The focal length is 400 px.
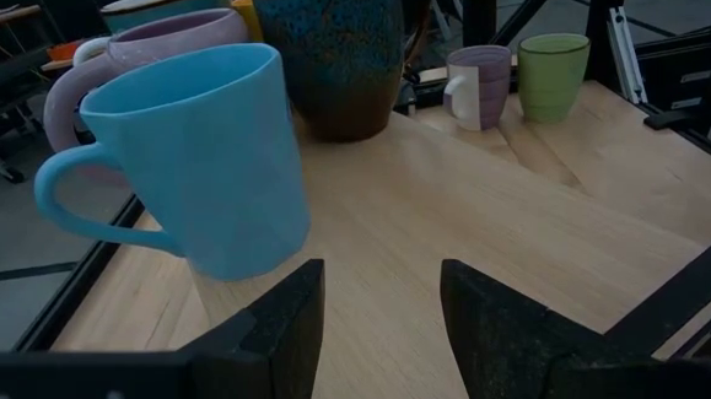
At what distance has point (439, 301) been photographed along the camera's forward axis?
0.165 meters

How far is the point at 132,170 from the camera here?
0.530 feet

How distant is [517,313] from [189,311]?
384 mm

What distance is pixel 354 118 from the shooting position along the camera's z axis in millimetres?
290

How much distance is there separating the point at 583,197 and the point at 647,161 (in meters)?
0.350

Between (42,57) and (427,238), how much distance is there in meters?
3.892

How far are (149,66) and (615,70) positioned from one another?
26.91 inches

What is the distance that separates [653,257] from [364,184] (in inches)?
5.81

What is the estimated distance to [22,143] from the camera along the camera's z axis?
334.2cm

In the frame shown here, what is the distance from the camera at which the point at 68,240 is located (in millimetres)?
2119

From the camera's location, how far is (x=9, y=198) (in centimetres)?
268.6

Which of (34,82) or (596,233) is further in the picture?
(34,82)

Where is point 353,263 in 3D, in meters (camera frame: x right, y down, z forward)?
(-0.001, 0.031, 0.192)

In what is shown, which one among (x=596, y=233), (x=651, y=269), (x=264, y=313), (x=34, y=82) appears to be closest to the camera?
(x=264, y=313)

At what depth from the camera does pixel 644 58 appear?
0.660 m

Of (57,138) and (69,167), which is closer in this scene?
(69,167)

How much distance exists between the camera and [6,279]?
1922 mm

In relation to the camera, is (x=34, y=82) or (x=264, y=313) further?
(x=34, y=82)

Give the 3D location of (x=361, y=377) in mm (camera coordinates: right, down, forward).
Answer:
(2, 65, 142)

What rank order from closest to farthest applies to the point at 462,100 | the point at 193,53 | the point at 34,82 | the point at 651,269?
the point at 651,269 < the point at 193,53 < the point at 462,100 < the point at 34,82

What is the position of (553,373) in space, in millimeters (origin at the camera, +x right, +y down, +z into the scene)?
(29, 26, 58)

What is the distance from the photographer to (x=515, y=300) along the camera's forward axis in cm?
7.9

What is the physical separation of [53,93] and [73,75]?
15 mm
